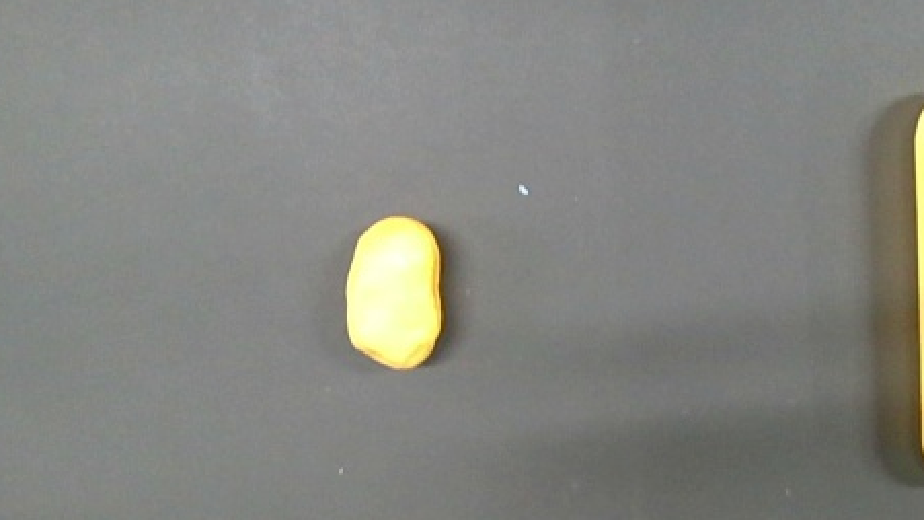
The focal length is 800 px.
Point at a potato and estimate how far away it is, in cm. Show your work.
Pixel: (397, 315)
Opposite edges: (391, 216), (396, 368)
Size in pixels = √((396 − 391)² + (368 − 216)²) = 152 px
Physical size ≈ 9.4 cm
Depth = focal length × physical size ÷ size in pixels = 800 × 9.4 ÷ 152 = 49.5 cm
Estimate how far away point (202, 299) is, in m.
0.53
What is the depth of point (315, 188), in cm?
51.3
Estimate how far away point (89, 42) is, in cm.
49.5
